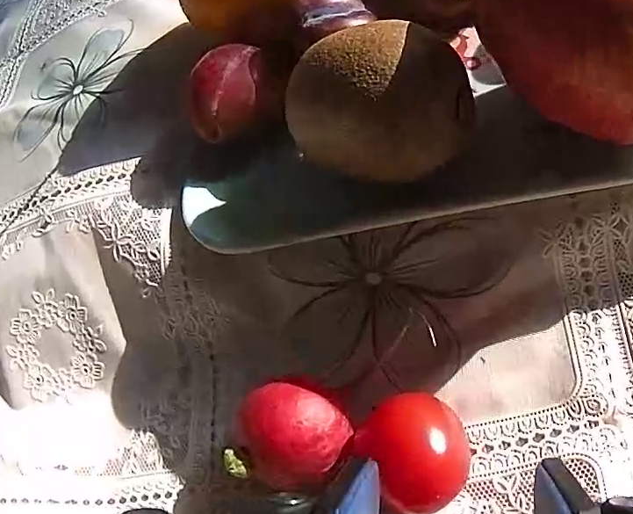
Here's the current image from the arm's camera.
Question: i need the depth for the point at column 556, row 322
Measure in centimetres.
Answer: 19.3 cm

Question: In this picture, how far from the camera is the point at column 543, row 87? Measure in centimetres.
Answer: 16.5 cm

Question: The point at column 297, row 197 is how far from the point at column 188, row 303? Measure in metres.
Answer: 0.054 m

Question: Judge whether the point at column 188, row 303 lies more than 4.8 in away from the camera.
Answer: Yes

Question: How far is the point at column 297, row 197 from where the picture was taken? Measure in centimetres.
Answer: 22.1 cm

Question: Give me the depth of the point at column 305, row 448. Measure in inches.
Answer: 7.2 in

